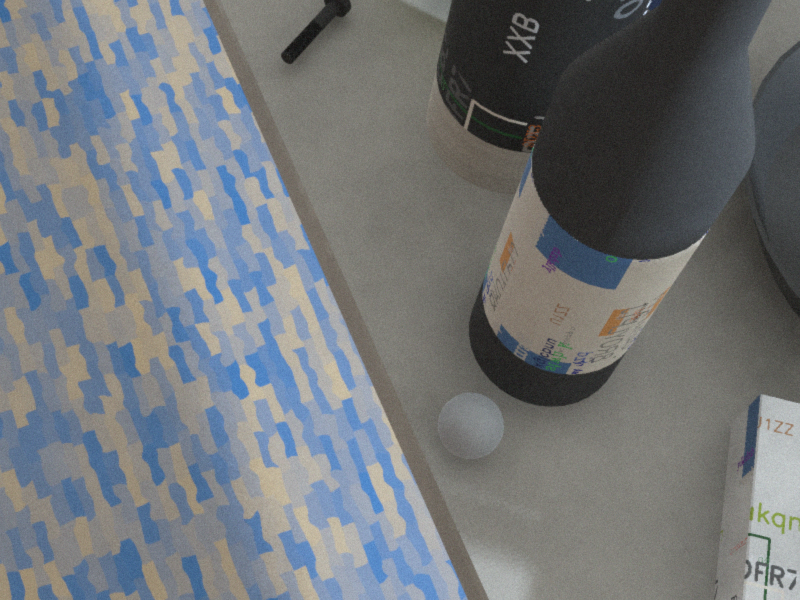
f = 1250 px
**Question:** What's the distance to the bolt seen at (315, 28) from the camera position? I need it in m. Leave out the unit.
**Answer:** 0.677

**Question:** how far apart the bolt seen at (315, 28) and pixel (557, 319)
I need it in m. Leave out the unit.
**Answer:** 0.244

**Question:** The ball seen at (470, 425) vs pixel (331, 1), which is nearer the lens?
**Answer:** ball seen at (470, 425)

**Question:** Looking at this photo, what's the depth of pixel (519, 453)? I need it in m. Leave out the unit.
**Answer:** 0.592

**Question:** Camera-wise, pixel (720, 182) or pixel (557, 319), which is closer?
**Answer:** pixel (720, 182)

**Question:** how far is pixel (720, 182) from the ball seen at (470, 425) in real life
I need it in m. Leave out the unit.
**Answer:** 0.178

**Question:** Give the depth of pixel (627, 510) relative to the camera. I need it in m. Leave out the unit.
**Answer:** 0.585

